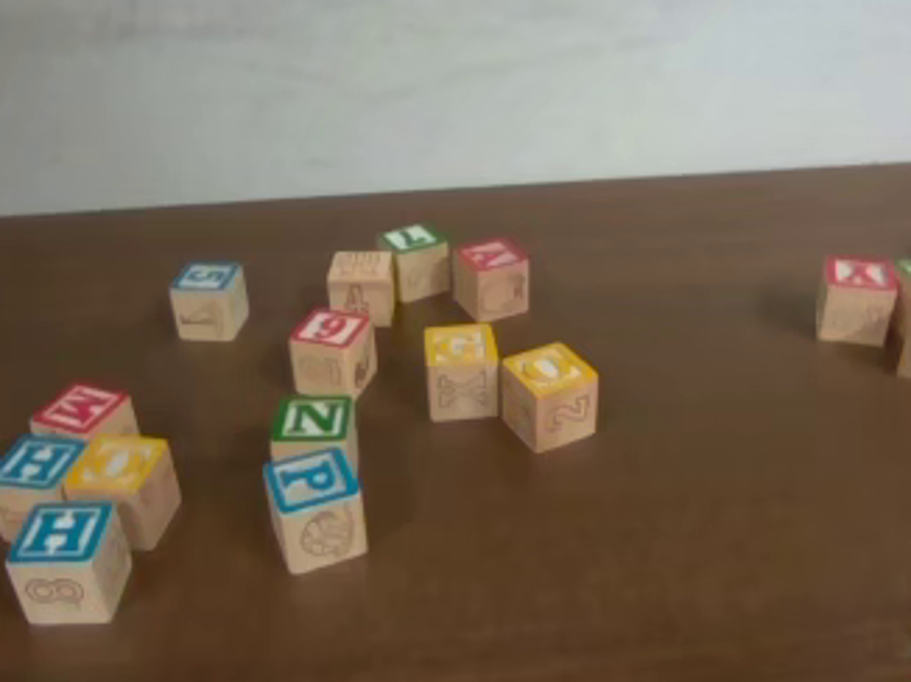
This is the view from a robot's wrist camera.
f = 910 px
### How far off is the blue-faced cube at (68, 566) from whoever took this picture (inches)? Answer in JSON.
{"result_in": 11.8}

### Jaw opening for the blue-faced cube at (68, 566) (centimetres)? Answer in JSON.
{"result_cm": 4.1}

